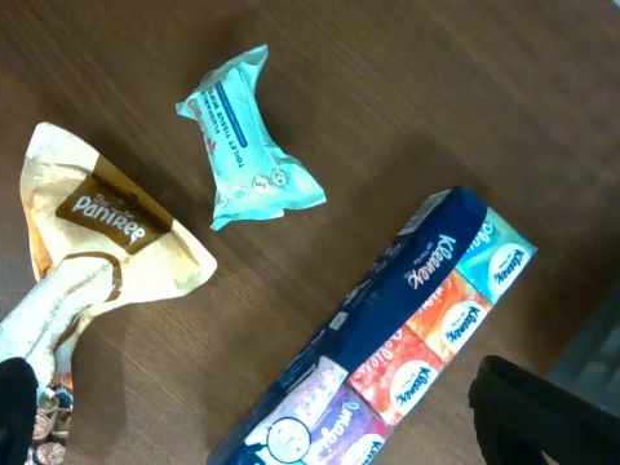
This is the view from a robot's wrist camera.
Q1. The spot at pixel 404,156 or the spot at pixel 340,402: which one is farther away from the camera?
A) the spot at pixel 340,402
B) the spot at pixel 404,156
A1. B) the spot at pixel 404,156

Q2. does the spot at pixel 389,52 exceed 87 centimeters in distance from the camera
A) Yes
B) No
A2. B) No

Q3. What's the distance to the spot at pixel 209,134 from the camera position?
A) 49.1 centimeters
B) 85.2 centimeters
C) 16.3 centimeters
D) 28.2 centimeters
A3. D) 28.2 centimeters

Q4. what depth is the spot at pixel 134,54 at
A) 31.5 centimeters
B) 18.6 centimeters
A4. A) 31.5 centimeters

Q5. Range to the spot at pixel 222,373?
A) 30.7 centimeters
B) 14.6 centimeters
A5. A) 30.7 centimeters

